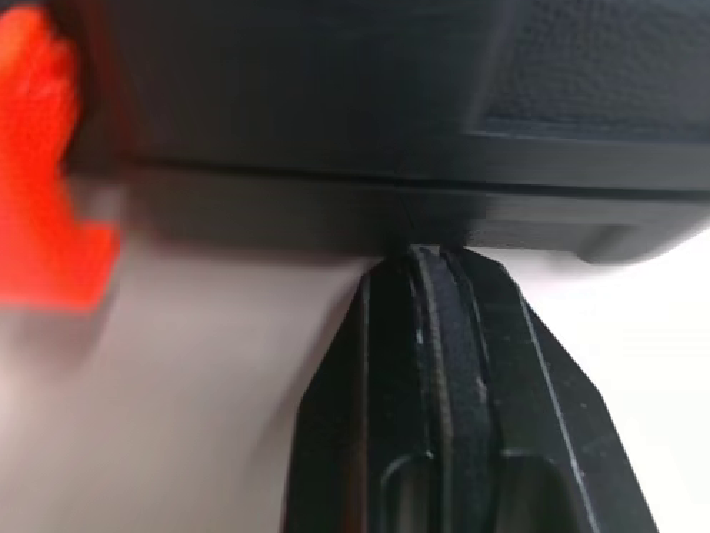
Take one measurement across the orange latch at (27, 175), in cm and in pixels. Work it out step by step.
Physical size ~ 3.2 cm
Endpoints: (27, 7), (27, 305)
Size in the image = 305 - 7 = 298 px
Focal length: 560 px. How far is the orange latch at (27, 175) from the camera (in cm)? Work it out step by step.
Depth = focal length * physical size / size in the image = 560 * 3.2 / 298 = 6.0 cm
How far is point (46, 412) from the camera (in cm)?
7.8
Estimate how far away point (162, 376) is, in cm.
8.2
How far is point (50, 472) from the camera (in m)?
0.07
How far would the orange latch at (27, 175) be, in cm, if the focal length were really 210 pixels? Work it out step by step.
Depth = focal length * physical size / size in the image = 210 * 3.2 / 298 = 2.3 cm
